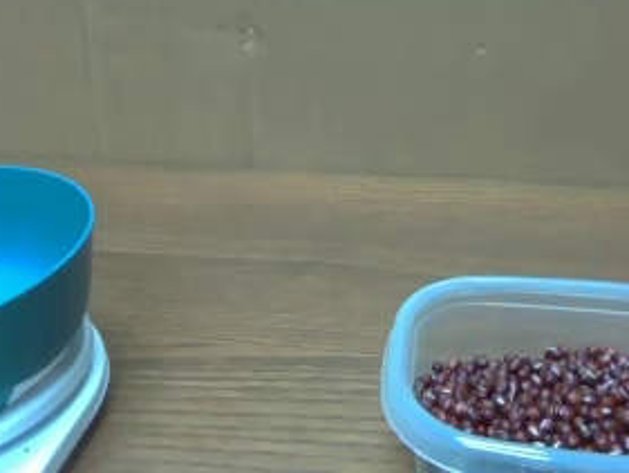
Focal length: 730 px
Depth of pixel (623, 261) from the viewer?
It's roughly 49.8 cm from the lens.
camera distance: pixel (341, 238) less than pixel (245, 88)? (yes/no)
Yes
Would you say pixel (321, 198) or pixel (397, 263) is farther from the camera?
Pixel (321, 198) is more distant.
Tell me the distance from the viewpoint to pixel (580, 214).
It's about 56.0 cm away.
Could you work out the distance between pixel (397, 263) and pixel (321, 198)?
Approximately 11.8 cm.
